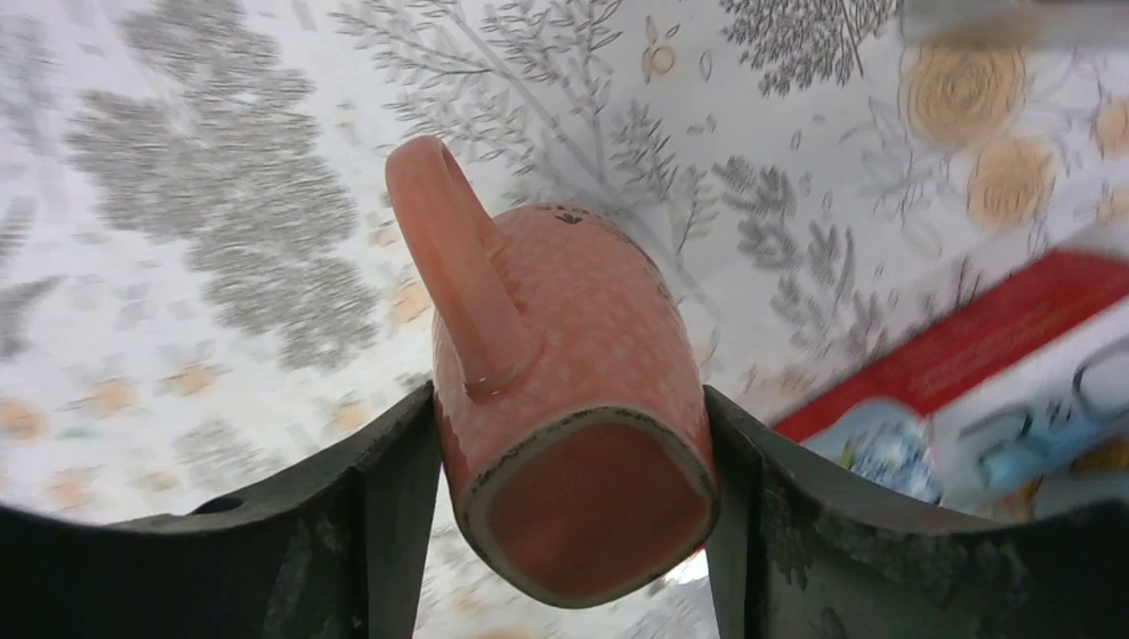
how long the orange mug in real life 90 mm
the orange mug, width 52 mm
